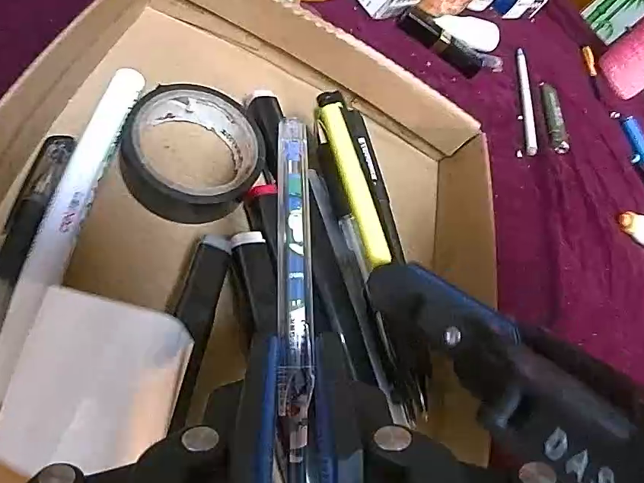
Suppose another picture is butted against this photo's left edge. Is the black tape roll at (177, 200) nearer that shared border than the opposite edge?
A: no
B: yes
B
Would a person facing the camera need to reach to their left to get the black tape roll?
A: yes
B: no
B
